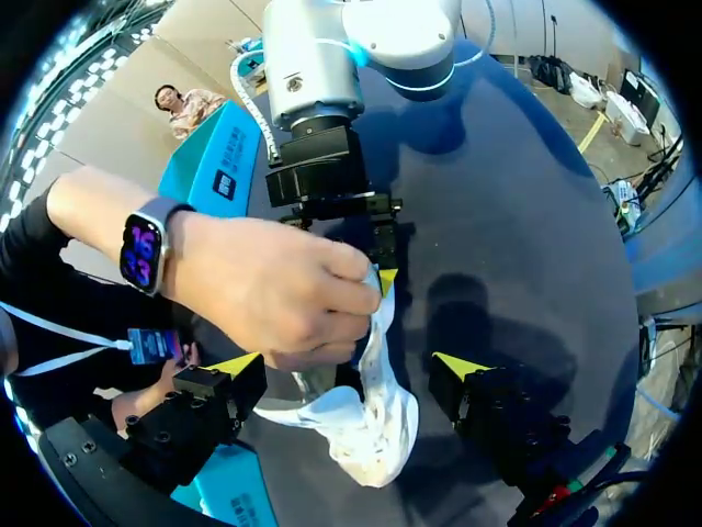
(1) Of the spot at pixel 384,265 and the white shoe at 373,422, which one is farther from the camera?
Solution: The spot at pixel 384,265.
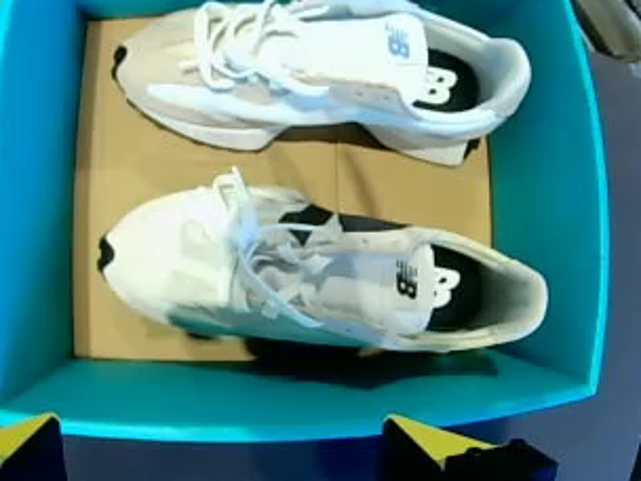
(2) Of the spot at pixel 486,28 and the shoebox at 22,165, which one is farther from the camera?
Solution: The spot at pixel 486,28.
